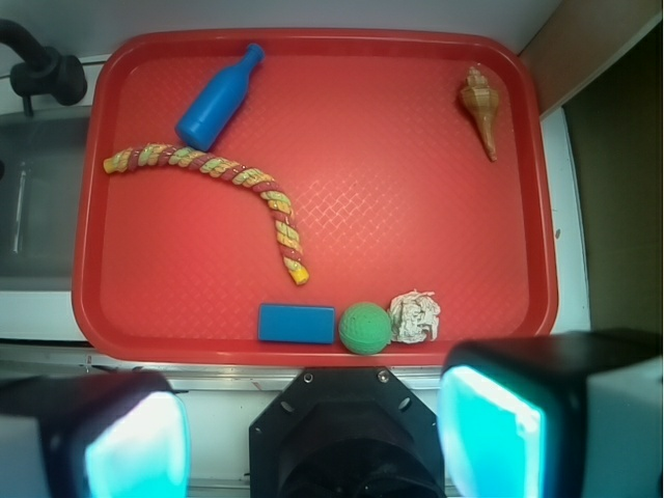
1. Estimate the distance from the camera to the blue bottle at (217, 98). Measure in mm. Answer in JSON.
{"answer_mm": 313}
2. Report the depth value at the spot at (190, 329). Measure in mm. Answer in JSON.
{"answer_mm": 315}
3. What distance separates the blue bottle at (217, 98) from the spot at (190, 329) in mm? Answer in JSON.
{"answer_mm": 216}
